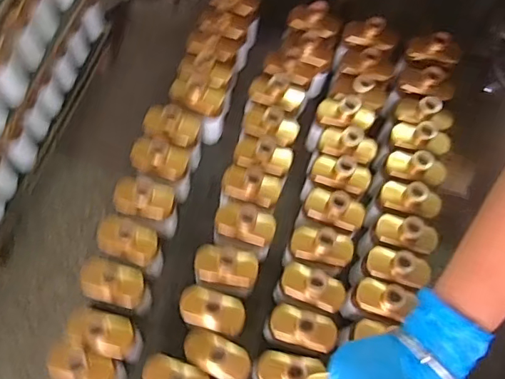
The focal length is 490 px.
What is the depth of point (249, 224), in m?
0.885
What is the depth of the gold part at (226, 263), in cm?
86.8
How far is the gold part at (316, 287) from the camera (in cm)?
86.4
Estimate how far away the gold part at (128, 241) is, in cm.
89.2
